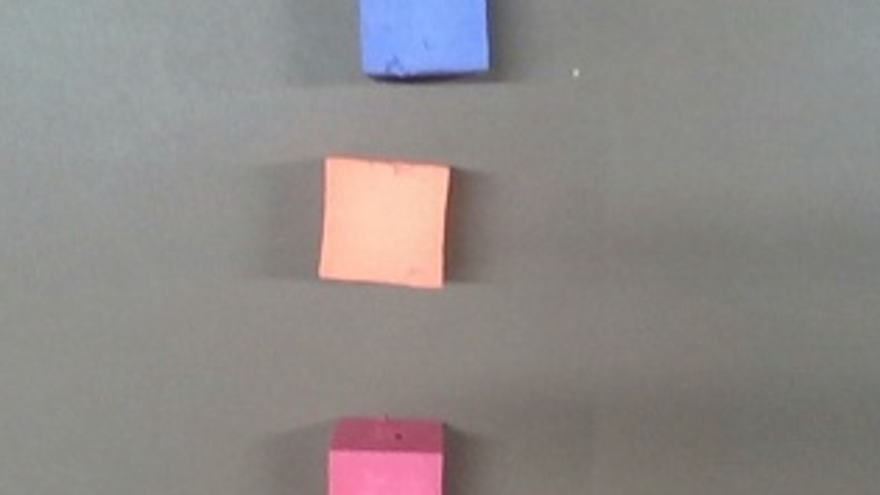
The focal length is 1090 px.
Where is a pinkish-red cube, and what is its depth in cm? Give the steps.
Location: (386, 493)
Edges: (328, 488), (445, 488)
Apparent size = 445 - 328 = 117 px
Real size ≈ 6.2 cm
Distance from the camera = focal length * real size / apparent size = 1090 * 6.2 / 117 = 57.8 cm
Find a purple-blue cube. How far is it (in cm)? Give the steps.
Location: (423, 9)
Edges: (357, 13), (486, 7)
Apparent size = sqrt((486 - 357)^2 + (13 - 7)^2) = 129 px
Real size ≈ 6.2 cm
Distance from the camera = focal length * real size / apparent size = 1090 * 6.2 / 129 = 52.4 cm
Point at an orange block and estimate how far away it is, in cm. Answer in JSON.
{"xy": [386, 219], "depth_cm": 54.0}
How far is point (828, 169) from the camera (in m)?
0.597
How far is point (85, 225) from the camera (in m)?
0.598
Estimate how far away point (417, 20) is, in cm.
52.1
